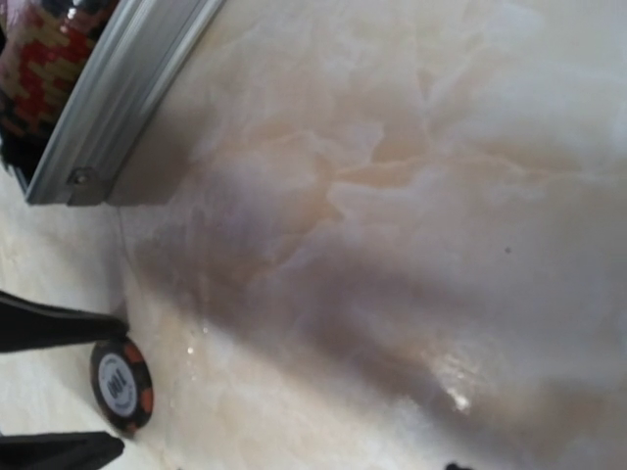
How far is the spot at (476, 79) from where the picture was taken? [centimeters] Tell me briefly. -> The range from the camera to the spot at (476, 79) is 11.0 centimeters.
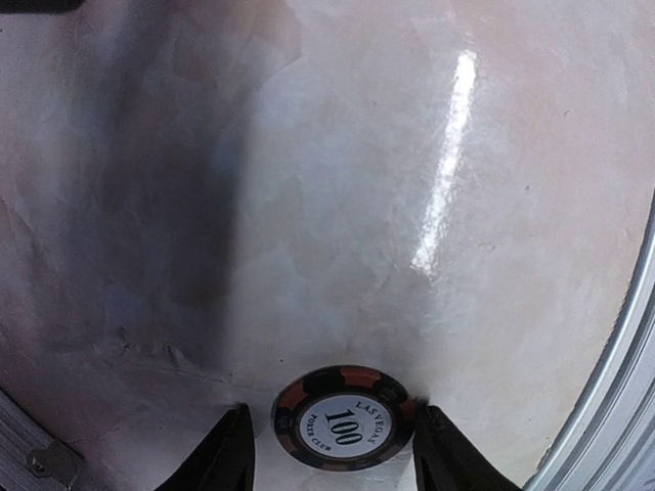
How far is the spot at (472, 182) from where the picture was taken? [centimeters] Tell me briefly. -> The range from the camera to the spot at (472, 182) is 7.9 centimeters.
